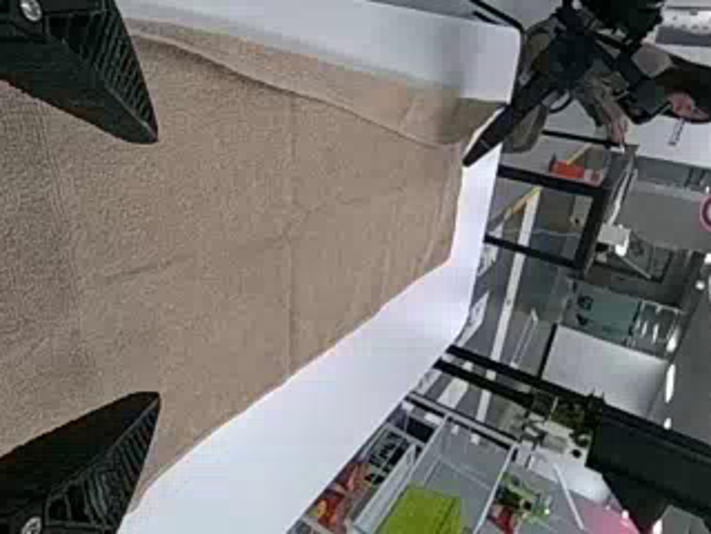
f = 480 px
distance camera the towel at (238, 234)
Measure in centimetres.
37
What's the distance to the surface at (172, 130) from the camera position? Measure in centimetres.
29
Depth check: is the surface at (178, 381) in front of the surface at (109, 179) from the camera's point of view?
no
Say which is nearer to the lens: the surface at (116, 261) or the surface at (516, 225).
surface at (116, 261)
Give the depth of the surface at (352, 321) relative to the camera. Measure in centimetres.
58
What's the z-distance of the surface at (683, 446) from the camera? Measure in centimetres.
187
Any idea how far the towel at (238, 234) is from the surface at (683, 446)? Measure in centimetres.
215
